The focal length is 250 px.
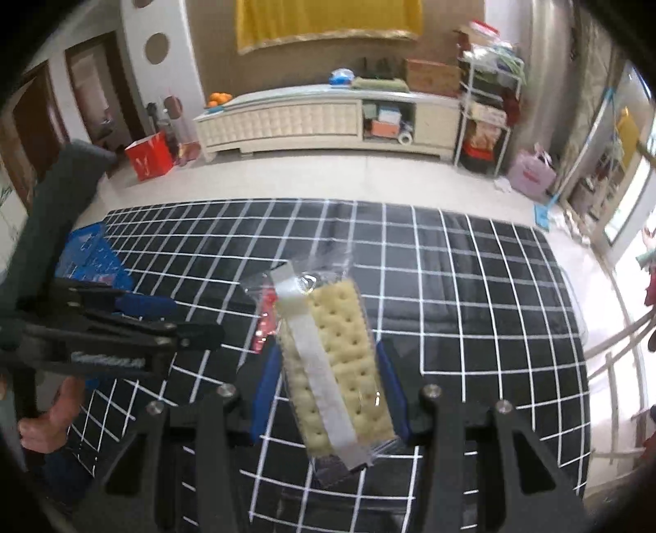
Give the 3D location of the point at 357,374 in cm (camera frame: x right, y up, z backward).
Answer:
(1.3, -4.3, -10.6)

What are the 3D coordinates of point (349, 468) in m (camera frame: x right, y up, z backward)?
(0.010, -0.092, -0.096)

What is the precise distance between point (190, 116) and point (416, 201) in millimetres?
1940

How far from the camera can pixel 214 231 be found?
41.7 centimetres

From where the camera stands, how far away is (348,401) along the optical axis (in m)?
0.101

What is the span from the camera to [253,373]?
0.087 metres

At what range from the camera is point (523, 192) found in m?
1.137

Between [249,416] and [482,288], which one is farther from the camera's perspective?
[482,288]

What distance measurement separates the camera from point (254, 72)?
1292mm

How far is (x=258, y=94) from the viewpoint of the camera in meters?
1.276

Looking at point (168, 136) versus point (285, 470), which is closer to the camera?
point (285, 470)

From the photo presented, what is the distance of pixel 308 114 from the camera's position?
1.263m

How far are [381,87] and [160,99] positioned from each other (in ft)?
5.977

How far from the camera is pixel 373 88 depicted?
1100 mm

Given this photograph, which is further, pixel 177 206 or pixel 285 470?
pixel 177 206

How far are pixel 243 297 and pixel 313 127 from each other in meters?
1.385

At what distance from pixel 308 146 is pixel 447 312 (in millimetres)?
1479

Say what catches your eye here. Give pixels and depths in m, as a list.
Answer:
- crackers (336,361): 0.108 m
